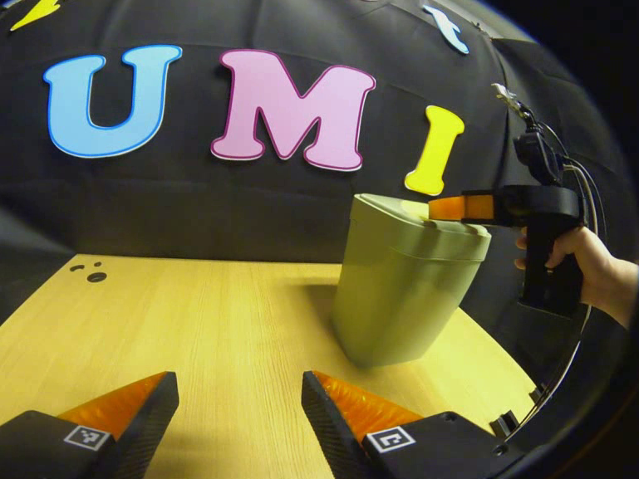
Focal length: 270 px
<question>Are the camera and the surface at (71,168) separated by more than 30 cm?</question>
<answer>yes</answer>
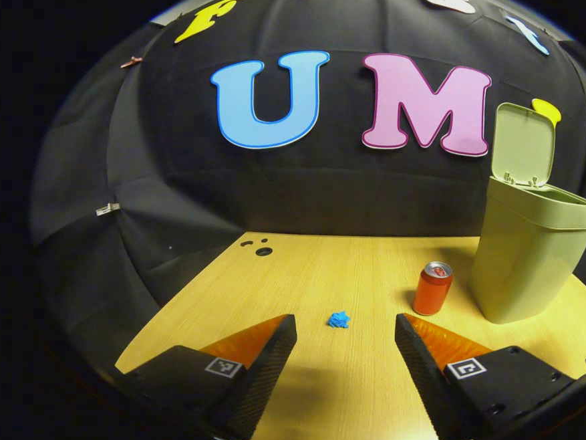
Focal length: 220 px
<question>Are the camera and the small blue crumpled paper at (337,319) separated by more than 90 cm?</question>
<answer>no</answer>
